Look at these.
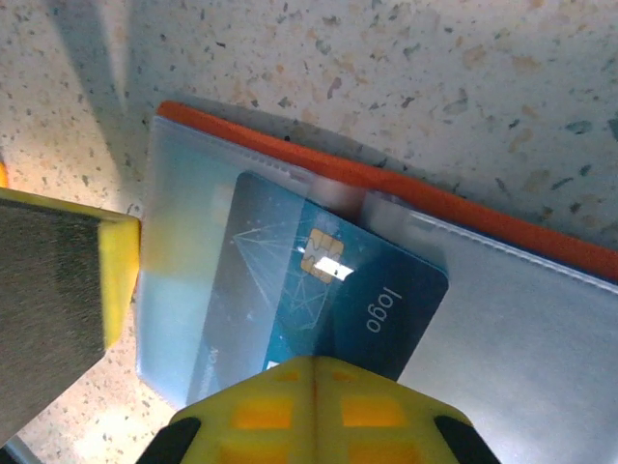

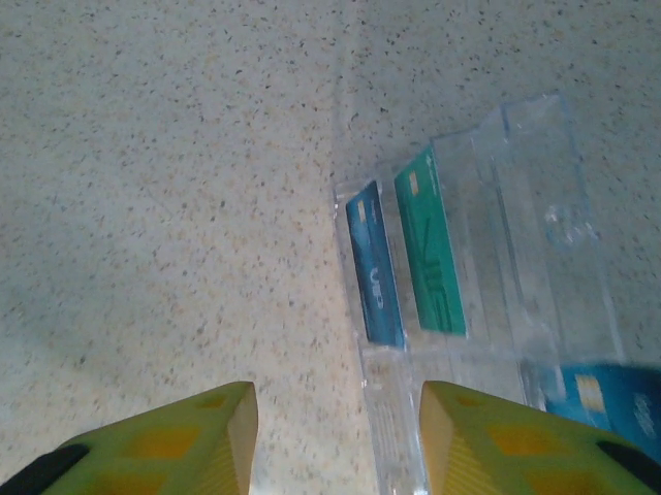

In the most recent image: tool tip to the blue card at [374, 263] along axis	12.7 centimetres
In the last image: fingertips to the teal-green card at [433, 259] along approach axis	10.3 centimetres
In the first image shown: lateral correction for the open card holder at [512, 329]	Right by 3.8 centimetres
